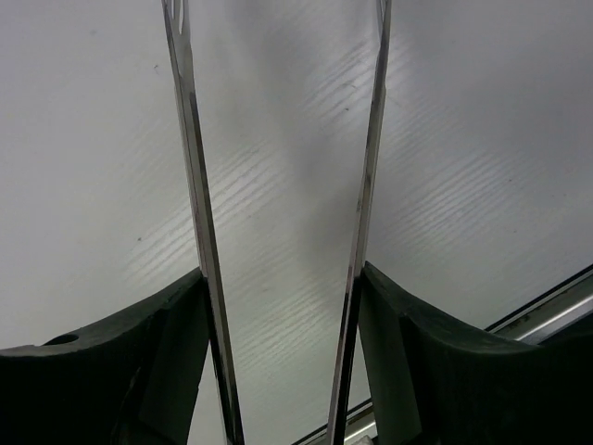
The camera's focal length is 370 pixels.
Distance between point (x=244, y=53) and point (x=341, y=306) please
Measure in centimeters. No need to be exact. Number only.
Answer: 15
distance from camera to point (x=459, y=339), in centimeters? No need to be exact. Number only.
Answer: 7
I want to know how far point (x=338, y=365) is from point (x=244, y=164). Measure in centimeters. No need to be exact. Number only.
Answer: 13
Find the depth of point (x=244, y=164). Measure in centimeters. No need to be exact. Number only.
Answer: 21
